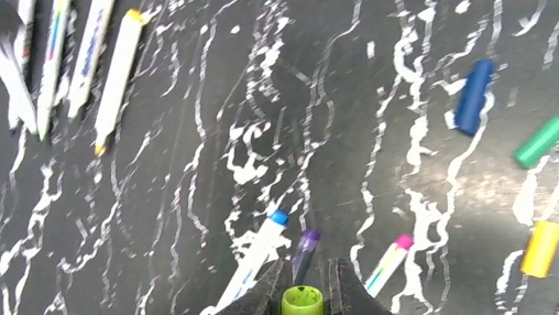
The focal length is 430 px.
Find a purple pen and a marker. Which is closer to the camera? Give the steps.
Purple pen: at (310, 236), depth ≈ 28.0 cm
Marker: at (131, 25), depth ≈ 32.4 cm
Comparison: 28.0 < 32.4
Closer to the camera: purple pen
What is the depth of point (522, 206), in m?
0.245
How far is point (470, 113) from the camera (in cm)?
24.5
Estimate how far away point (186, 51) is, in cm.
31.9
